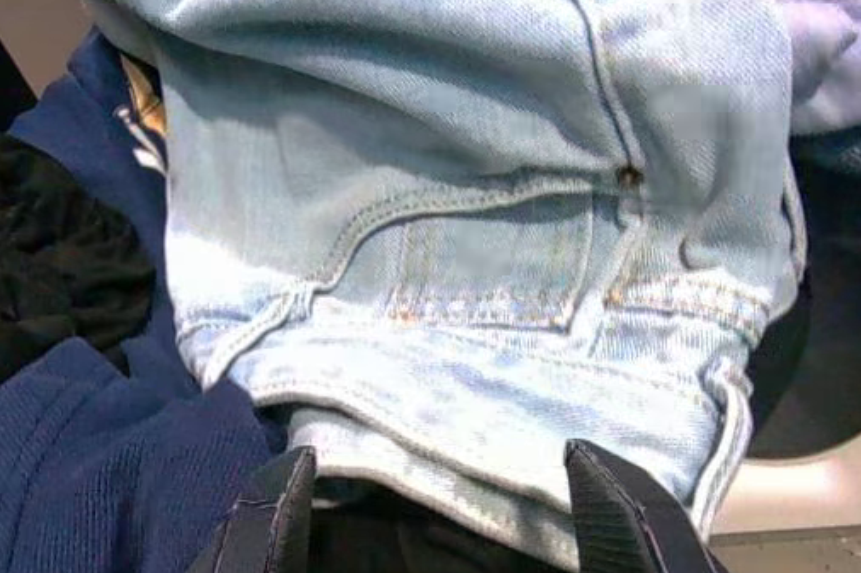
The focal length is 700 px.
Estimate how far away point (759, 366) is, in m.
0.175
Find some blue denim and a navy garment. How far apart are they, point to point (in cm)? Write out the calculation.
Blue denim: pixel (485, 226), depth ~ 19.0 cm
Navy garment: pixel (87, 482), depth ~ 13.6 cm
Gap in the image plane ~ 10.8 cm
Depth gap = 19.0 - 13.6 = 5.4 cm
Straight-line distance = sqrt(gap in the image plane**2 + depth gap**2) = sqrt(10.8**2 + 5.4**2) = 12.1 cm
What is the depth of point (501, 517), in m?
0.138
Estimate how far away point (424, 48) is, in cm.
17.3
